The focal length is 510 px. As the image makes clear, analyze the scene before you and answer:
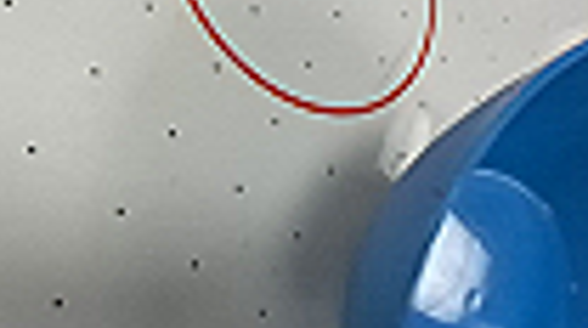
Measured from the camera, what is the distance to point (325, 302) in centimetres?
16.9

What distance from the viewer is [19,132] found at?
121mm

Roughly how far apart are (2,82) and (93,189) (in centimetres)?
3.4

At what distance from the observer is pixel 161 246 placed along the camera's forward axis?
5.47 inches

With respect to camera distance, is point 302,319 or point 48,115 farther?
point 302,319

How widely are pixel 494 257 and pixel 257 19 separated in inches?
5.09

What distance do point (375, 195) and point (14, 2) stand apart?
0.426 feet

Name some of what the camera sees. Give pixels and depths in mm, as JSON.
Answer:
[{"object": "blue bowl", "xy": [573, 240], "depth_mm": 212}]

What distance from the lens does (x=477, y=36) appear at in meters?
0.238

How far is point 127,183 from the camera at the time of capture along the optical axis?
5.32 inches

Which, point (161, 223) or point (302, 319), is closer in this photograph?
point (161, 223)

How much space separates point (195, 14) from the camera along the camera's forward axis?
0.504 ft

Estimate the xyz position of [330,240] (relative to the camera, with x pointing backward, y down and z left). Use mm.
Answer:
(-174, 26, -12)

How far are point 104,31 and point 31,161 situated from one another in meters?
0.041

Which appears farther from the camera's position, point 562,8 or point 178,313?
point 562,8

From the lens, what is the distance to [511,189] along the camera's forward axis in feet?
0.687

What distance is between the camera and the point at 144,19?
14.3 centimetres

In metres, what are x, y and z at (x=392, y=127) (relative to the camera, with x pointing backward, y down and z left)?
(-0.197, -0.014, -0.037)
